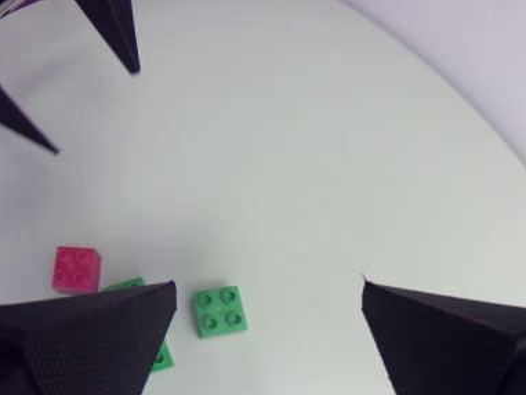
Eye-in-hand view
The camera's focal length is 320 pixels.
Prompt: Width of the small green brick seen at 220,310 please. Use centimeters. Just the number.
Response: 3.2

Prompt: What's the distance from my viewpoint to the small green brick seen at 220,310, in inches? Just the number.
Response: 7.7

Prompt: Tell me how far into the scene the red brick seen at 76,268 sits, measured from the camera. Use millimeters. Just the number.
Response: 183

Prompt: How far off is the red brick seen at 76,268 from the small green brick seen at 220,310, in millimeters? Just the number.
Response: 104

